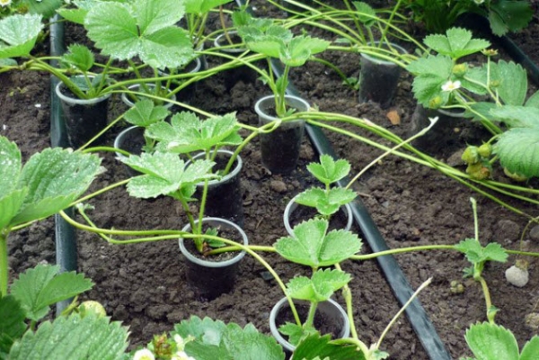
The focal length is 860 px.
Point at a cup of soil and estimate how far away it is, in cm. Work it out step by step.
Pixel: (213, 265)
Endpoints: (204, 299), (223, 219)
Span in the image = √((223 − 204)² + (299 − 219)²) = 82 px
Actual span ≈ 9.6 cm
Depth = focal length × actual span ÷ span in the image = 860 × 9.6 ÷ 82 = 100.7 cm
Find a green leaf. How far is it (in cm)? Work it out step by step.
Pixel: (196, 132)
Endpoints: (146, 135), (238, 130)
Span in the image = √((238 − 146)² + (135 − 130)²) = 92 px
Actual span ≈ 10.1 cm
Depth = focal length × actual span ÷ span in the image = 860 × 10.1 ÷ 92 = 94.4 cm
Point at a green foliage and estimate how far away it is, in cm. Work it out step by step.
Pixel: (166, 175)
Endpoints: (132, 177), (215, 175)
Span in the image = √((215 − 132)² + (177 − 175)²) = 83 px
Actual span ≈ 8.5 cm
Depth = focal length × actual span ÷ span in the image = 860 × 8.5 ÷ 83 = 88.1 cm
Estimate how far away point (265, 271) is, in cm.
106.3
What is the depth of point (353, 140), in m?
1.30
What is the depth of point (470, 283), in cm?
105.1
